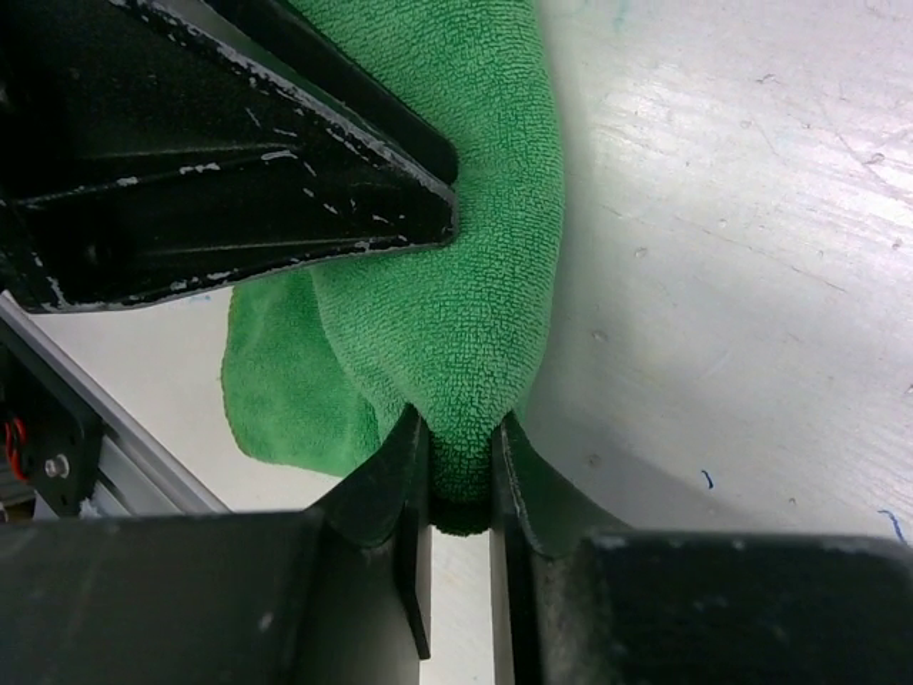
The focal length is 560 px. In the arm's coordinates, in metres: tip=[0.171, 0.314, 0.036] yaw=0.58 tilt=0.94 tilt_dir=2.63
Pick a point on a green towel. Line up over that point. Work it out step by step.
Green towel: at (337, 343)
Where the gripper would land: (510, 404)
Offset right in the picture ≈ -0.026 m
Offset up in the picture ≈ 0.021 m
Picture right, in the arm's axes = (cos(yaw), sin(yaw)) = (cos(0.58), sin(0.58)) = (0.836, 0.548)
Picture up, in the arm's axes = (-sin(yaw), cos(yaw)) = (-0.548, 0.836)
Move = offset right × picture right + offset up × picture up = -0.026 × (0.836, 0.548) + 0.021 × (-0.548, 0.836) = (-0.033, 0.003) m
Goal = tip + move = (0.171, 0.314) + (-0.033, 0.003) = (0.138, 0.317) m
Length of the move = √((-0.033)² + 0.003²) = 0.033 m
Already lined up (within 0.02 m)? 0.033 ≥ 0.02, so no
